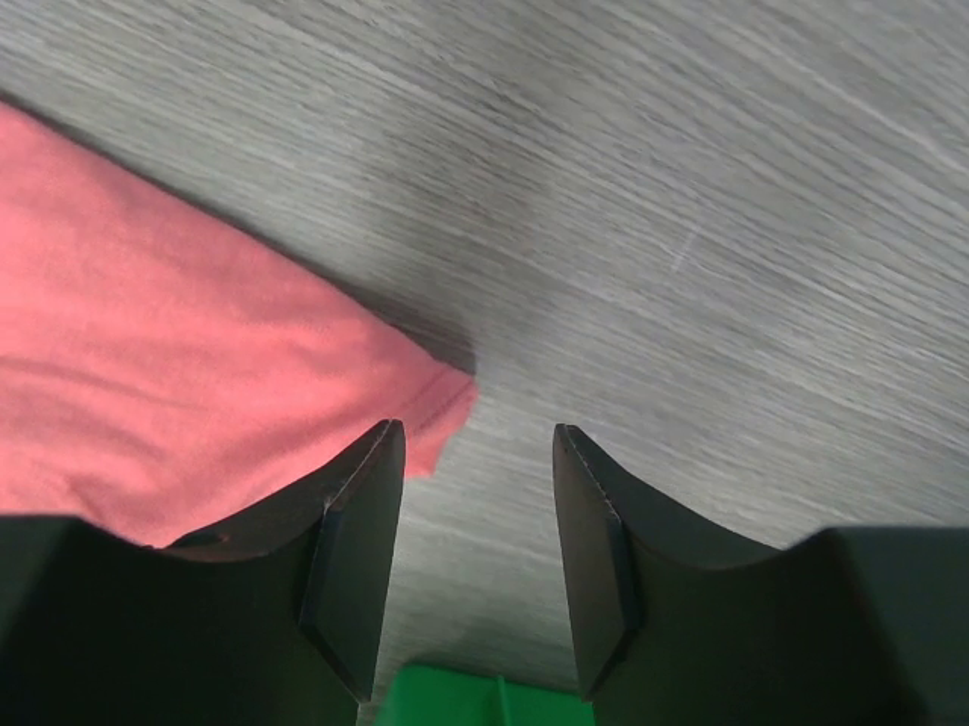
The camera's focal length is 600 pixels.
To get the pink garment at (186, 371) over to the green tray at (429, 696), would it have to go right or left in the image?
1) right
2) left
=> 1
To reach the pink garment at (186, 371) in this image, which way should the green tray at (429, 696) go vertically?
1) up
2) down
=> 1
